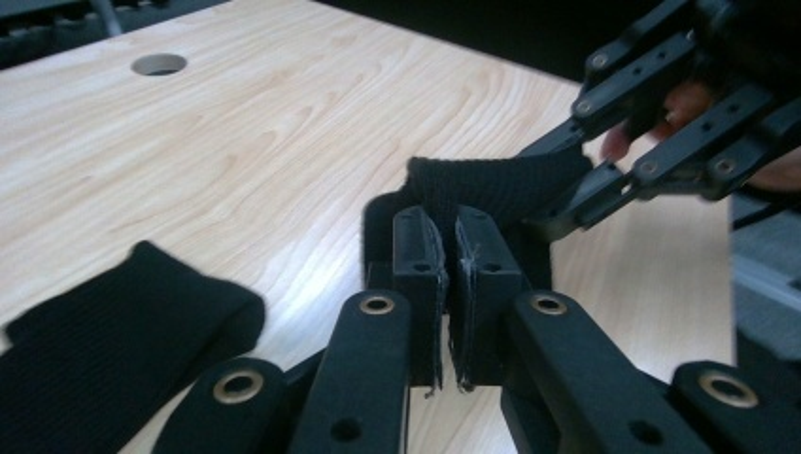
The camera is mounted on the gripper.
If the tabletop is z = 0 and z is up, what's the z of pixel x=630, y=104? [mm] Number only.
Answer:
122
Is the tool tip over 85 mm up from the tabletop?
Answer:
Yes.
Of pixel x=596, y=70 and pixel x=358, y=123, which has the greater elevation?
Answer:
pixel x=596, y=70
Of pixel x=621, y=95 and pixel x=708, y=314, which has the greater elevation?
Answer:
pixel x=621, y=95
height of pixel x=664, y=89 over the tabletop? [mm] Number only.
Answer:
128
